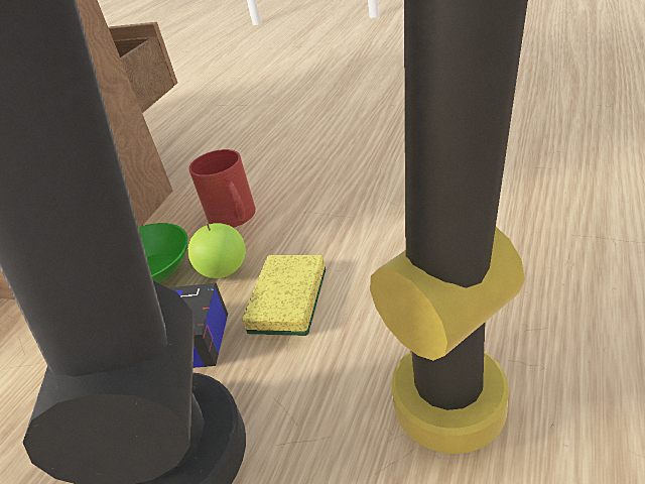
What's the camera's distance to the sponge at <285, 295>? In cm, please. A rough figure will do. Just the number. 59
How much further from the camera does point <570, 13> appear to be than point <395, 92>? In cm, please. A rough figure will do. Just the number. 19
Find the depth of point <212, 307>. In cm, please. A rough figure will do. Just the number. 57
Is point <401, 419> more than 30 centimetres from where the picture was taken? Write 1 for yes and 0 for no. 1
Identify whichever of the mug at <223, 188> and point <466, 408> lies farther from the camera. mug at <223, 188>
Estimate the distance from the camera to point <63, 190>. In cm, please. A rough figure will do. Just the number. 27
